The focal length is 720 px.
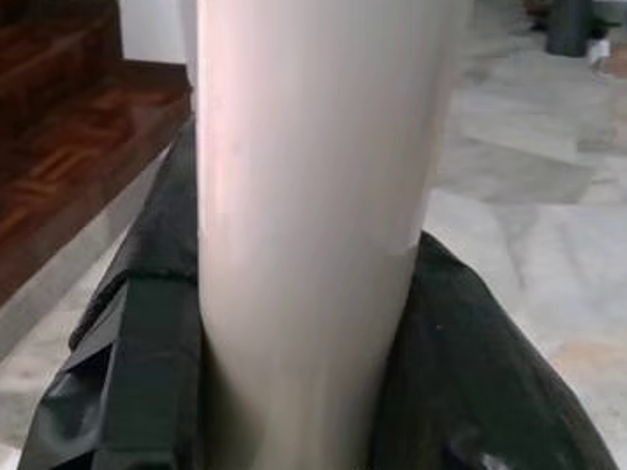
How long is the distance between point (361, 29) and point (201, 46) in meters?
0.01

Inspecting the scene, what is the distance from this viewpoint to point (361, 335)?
0.227 feet

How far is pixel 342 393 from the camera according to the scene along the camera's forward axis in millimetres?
73

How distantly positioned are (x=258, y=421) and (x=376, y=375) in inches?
0.51

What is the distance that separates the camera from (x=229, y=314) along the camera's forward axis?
68 mm

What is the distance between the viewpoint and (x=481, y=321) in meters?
0.07

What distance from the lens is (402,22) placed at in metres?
0.06

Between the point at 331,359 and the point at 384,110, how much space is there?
25 millimetres

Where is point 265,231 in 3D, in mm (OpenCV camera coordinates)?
(-4, 0, 62)

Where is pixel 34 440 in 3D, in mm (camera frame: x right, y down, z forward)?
(-24, 18, 62)

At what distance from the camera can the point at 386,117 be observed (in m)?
0.06

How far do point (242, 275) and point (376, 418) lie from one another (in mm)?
26

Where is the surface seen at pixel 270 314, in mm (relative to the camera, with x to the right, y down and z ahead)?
(-4, 7, 66)

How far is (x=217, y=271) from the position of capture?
0.07 m

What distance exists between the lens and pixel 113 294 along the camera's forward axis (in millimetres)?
72

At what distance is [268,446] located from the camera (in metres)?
0.08
